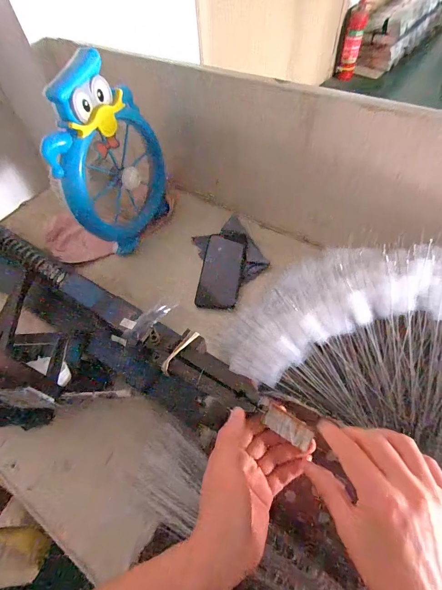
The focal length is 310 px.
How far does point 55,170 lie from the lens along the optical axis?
0.475 metres

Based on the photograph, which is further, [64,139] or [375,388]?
[64,139]

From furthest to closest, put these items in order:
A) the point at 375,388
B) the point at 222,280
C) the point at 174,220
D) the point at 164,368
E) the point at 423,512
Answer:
1. the point at 174,220
2. the point at 222,280
3. the point at 375,388
4. the point at 164,368
5. the point at 423,512

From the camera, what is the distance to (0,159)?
40.91 inches

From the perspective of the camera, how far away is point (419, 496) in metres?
0.211

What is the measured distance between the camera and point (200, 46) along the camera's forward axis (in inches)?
52.82

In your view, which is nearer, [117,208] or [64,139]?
[64,139]

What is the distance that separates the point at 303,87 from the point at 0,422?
2.061 feet

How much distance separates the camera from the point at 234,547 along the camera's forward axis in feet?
0.828

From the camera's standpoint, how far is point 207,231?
2.306 ft

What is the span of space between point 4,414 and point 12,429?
0.049 m

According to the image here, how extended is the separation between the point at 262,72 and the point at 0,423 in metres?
2.416

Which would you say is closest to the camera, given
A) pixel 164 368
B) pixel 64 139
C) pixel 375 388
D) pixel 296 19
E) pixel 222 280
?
pixel 164 368

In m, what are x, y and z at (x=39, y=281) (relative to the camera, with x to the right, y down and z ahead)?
(-0.316, -0.023, 0.546)

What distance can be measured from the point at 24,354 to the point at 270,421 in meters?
0.333

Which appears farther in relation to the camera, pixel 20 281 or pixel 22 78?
pixel 22 78

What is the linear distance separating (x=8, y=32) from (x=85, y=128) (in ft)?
2.648

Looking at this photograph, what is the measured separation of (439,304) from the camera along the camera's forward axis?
14.02 inches

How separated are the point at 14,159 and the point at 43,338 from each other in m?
0.940

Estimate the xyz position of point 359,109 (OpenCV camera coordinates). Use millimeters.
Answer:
(191, -255, 432)

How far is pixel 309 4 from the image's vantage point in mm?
2055

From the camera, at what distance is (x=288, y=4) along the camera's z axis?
6.334ft

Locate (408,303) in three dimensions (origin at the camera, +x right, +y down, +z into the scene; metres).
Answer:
(0.214, 0.010, 0.357)
